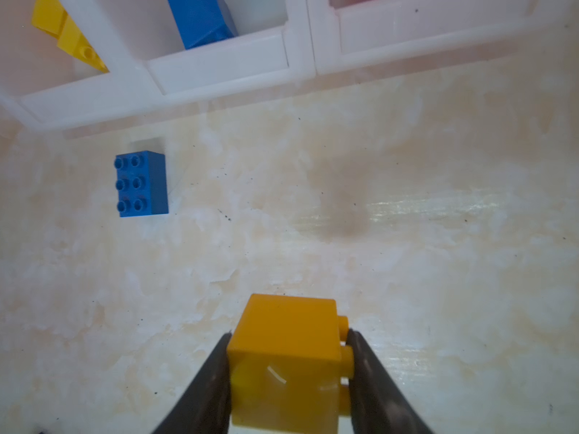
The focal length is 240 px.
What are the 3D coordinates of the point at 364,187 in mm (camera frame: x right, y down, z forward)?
(53, -20, 169)

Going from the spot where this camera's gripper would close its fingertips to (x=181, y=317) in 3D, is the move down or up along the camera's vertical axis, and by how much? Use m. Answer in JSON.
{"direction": "down", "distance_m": 0.034}

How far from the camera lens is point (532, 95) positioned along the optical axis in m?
0.14

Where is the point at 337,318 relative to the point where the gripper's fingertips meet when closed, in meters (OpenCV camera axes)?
(0.020, -0.009, 0.001)

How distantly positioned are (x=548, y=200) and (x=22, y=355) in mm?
475

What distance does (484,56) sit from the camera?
0.15 meters

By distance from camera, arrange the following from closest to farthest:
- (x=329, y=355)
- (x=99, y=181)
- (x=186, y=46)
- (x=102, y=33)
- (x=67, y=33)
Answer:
(x=329, y=355), (x=102, y=33), (x=186, y=46), (x=67, y=33), (x=99, y=181)

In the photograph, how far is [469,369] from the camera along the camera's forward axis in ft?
0.52

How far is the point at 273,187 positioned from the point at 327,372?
0.13m

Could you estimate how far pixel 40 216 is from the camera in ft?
0.81

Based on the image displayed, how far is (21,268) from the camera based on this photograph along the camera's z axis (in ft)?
0.84

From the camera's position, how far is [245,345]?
8.4 centimetres

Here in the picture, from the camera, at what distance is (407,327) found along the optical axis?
0.550ft

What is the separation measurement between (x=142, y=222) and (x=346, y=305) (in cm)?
18.6

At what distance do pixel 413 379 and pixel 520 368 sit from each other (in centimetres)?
6.3

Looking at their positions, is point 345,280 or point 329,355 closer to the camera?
point 329,355

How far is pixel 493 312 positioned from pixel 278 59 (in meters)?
0.20

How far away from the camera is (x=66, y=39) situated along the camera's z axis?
0.603ft

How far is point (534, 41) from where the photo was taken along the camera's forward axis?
5.54 inches

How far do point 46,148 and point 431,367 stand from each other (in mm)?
381

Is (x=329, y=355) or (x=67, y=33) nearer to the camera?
(x=329, y=355)

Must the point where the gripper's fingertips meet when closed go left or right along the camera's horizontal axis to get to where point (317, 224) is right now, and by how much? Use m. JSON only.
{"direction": "right", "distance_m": 0.021}

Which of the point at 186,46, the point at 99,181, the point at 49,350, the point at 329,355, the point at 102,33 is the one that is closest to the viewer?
the point at 329,355

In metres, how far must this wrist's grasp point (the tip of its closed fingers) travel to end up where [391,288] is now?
0.10

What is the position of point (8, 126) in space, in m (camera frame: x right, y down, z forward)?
(-0.297, -0.089, 0.253)

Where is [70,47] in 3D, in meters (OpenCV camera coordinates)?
(-0.171, -0.123, 0.184)

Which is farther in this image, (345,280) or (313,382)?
(345,280)
